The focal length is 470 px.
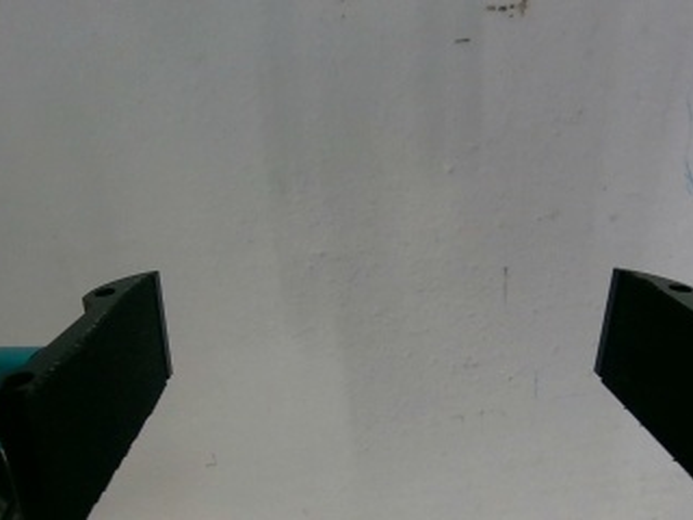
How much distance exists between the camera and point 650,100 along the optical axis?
0.160 meters

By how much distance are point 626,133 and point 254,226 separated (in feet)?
0.441

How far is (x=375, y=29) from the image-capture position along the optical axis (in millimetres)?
151

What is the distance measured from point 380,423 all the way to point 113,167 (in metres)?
0.150

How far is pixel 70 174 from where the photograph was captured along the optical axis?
167mm

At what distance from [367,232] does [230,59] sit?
76 mm

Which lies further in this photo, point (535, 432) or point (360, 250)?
point (535, 432)

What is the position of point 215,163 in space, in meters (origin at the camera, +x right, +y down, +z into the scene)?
(-0.047, -0.034, 0.166)

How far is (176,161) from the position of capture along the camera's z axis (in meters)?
0.166

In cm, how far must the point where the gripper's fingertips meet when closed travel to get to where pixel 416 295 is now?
7.6

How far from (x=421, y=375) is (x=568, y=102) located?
0.117m

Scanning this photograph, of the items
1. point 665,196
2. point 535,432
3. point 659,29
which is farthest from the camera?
point 535,432

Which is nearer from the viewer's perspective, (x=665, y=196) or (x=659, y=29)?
(x=659, y=29)

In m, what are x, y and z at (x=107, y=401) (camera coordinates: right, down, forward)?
(-0.038, 0.022, 0.073)

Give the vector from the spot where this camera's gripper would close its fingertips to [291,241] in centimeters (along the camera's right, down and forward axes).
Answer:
(-2.6, -1.3, 6.4)

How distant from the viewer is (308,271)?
0.595 feet

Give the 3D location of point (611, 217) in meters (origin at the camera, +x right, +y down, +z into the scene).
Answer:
(0.097, -0.015, 0.175)

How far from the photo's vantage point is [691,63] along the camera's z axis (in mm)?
156

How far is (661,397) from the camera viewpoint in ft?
0.280

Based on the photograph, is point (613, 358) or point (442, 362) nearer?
point (613, 358)

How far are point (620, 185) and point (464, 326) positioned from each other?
0.076m

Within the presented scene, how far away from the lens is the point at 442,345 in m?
0.194

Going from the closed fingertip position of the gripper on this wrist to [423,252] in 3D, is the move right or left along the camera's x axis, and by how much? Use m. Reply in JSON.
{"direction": "right", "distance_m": 0.024}

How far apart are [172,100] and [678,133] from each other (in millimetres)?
174

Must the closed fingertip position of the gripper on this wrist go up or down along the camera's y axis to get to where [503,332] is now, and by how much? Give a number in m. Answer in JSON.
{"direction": "down", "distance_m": 0.023}

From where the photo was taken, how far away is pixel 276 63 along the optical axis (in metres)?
0.154

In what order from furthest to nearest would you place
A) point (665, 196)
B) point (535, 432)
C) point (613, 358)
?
point (535, 432)
point (665, 196)
point (613, 358)
